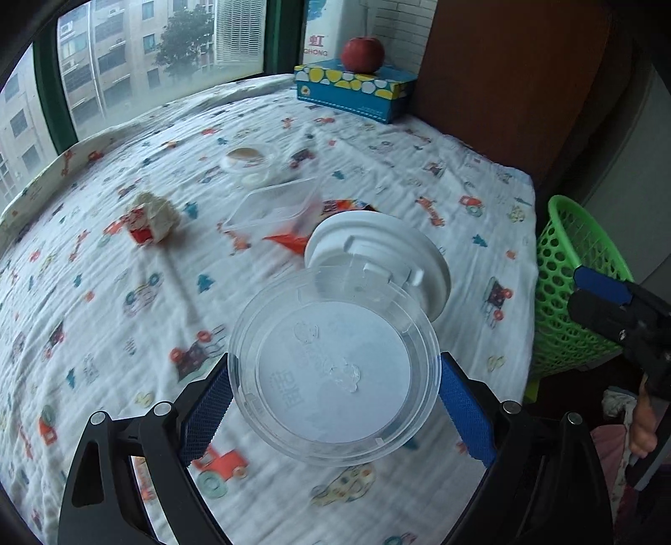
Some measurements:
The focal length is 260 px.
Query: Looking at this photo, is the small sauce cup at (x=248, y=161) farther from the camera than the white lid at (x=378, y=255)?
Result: yes
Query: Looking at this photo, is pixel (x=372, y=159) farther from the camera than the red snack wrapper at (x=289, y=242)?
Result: yes
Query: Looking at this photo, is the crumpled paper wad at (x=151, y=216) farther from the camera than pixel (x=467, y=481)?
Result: yes
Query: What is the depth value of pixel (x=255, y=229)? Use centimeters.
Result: roughly 23.5 cm
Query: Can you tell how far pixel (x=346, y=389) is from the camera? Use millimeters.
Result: roughly 111 mm
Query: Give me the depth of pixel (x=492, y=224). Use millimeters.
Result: roughly 270 mm
